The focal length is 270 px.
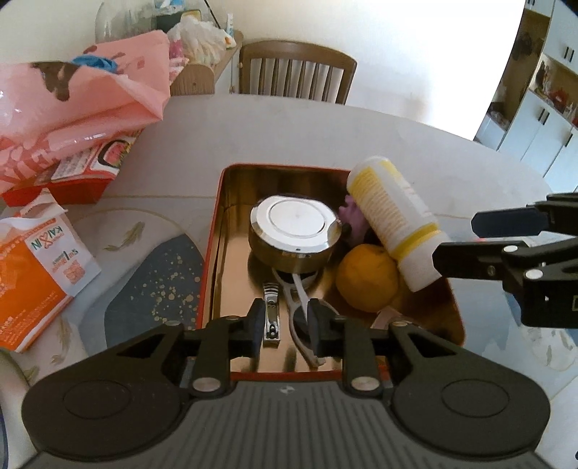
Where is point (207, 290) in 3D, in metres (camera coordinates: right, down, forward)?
(-0.050, 0.032, 0.163)

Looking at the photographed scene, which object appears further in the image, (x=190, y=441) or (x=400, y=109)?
(x=400, y=109)

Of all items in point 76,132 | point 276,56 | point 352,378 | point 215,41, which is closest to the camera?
point 352,378

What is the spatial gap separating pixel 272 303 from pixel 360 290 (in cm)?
7.0

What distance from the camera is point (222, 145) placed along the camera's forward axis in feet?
1.196

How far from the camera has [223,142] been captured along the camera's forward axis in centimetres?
37.0

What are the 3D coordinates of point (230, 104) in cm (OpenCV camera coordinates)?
(-10.4, -25.5, 45.4)

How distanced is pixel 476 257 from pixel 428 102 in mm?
1326

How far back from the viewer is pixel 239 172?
0.243 m

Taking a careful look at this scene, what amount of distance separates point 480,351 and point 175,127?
52.0 cm

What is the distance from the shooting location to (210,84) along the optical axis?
47.4 cm

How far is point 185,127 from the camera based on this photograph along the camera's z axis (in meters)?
0.390

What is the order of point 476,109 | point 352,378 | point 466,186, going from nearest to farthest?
point 352,378 → point 466,186 → point 476,109

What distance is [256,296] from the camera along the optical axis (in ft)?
0.733

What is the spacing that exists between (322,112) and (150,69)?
0.325 m

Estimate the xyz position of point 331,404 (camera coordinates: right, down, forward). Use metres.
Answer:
(0.010, 0.037, 0.052)

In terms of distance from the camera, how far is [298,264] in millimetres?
202

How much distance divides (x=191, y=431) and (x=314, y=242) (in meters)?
0.170

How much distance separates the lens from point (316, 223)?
0.218m

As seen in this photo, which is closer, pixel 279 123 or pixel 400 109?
pixel 279 123

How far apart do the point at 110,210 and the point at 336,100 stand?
99.6 centimetres

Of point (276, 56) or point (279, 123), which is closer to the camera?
point (279, 123)

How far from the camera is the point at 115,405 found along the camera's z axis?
45 mm
